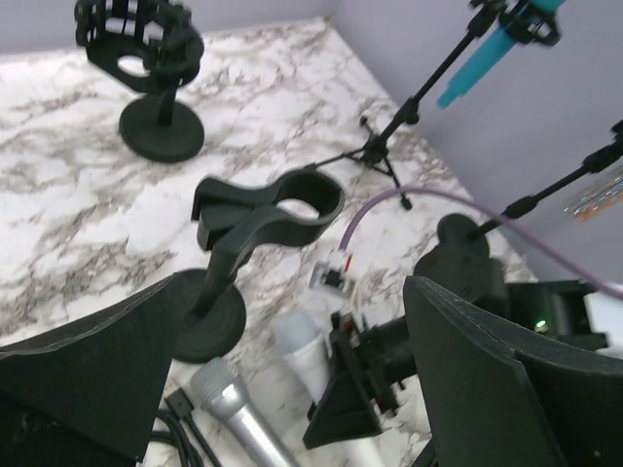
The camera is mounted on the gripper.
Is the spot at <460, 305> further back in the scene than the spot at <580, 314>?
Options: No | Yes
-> No
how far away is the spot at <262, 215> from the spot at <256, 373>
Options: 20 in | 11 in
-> 11 in
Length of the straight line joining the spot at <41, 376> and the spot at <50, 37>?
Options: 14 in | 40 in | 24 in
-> 24 in
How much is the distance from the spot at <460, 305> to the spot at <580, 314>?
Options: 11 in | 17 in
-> 11 in
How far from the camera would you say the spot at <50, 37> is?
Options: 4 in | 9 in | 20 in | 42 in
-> 20 in
